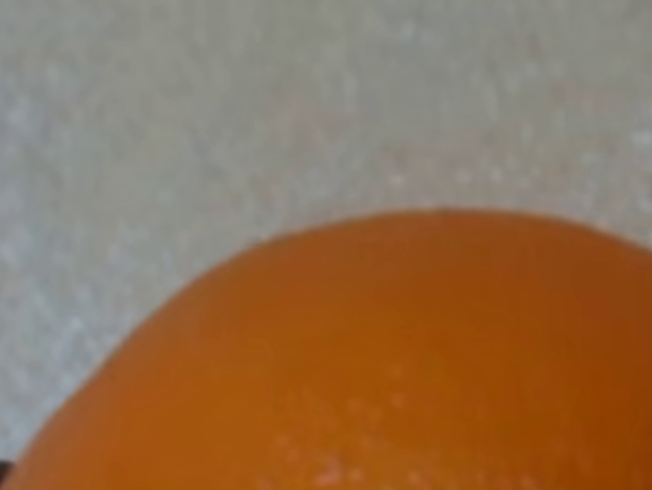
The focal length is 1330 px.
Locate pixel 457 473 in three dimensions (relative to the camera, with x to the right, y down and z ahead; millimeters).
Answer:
(7, 13, 75)

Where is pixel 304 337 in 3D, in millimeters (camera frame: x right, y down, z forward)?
(-1, 6, 81)

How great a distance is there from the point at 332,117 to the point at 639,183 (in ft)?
0.098

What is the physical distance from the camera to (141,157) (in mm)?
133

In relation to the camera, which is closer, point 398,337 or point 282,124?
point 398,337

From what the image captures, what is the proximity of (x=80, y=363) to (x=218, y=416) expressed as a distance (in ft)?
0.209

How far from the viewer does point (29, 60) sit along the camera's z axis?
0.133 metres

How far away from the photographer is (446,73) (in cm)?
12.5

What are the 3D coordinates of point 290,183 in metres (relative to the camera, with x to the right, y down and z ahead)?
(-0.003, -0.006, 0.131)

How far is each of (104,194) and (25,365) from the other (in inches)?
0.83

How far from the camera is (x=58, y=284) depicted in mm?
139

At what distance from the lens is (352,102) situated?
12.8cm

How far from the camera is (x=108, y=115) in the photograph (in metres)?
0.133

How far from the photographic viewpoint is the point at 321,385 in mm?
79

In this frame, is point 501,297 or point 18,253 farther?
point 18,253

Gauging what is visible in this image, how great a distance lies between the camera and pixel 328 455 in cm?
7.7

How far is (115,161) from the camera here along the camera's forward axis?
0.134 m

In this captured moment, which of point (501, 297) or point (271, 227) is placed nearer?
point (501, 297)

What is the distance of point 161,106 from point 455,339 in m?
0.060

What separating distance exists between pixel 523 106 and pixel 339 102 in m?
0.018
